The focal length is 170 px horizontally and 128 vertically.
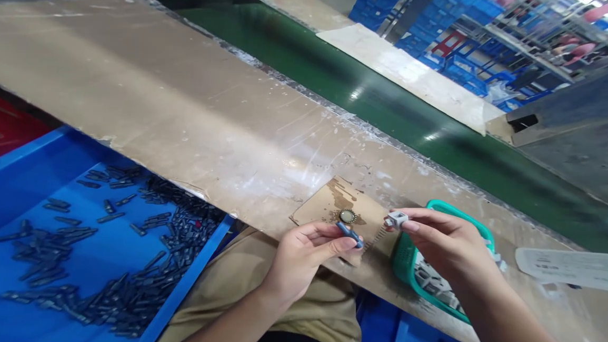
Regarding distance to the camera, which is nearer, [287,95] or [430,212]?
[430,212]

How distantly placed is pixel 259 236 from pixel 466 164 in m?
0.650

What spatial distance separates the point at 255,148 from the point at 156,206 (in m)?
0.331

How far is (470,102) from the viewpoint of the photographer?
0.837 m

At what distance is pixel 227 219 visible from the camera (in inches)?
12.72

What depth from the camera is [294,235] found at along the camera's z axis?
0.686ft

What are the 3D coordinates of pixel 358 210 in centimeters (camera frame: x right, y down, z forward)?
(10.2, 9.9, 31.9)

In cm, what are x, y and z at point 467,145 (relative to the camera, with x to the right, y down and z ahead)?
(55.4, -11.6, 60.6)

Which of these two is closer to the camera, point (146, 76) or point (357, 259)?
point (357, 259)

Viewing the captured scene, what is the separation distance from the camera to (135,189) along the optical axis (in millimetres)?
388

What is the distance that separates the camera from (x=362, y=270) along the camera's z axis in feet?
0.880

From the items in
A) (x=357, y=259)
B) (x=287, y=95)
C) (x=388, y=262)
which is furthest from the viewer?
(x=287, y=95)

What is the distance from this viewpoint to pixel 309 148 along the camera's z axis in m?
0.362

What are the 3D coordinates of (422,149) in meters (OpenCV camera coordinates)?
(0.334, -0.079, 0.497)

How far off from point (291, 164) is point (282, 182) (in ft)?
0.172

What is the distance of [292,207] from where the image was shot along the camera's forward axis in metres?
0.283

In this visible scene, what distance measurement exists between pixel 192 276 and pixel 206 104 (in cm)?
42.4

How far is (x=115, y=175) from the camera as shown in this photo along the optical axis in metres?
0.389

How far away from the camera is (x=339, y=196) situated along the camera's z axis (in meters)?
0.321

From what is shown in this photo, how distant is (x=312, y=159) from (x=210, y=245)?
0.296 metres

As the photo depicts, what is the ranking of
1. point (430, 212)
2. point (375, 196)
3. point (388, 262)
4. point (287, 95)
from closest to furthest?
point (430, 212) → point (388, 262) → point (375, 196) → point (287, 95)

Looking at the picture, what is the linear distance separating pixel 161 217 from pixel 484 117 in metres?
1.324

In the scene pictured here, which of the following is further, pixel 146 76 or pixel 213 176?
pixel 146 76
